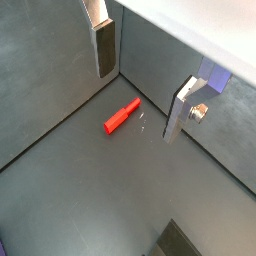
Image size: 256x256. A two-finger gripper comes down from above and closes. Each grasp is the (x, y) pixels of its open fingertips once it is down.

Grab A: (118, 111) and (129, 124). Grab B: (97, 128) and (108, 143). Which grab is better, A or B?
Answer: A

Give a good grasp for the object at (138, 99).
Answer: [[114, 109], [132, 126]]

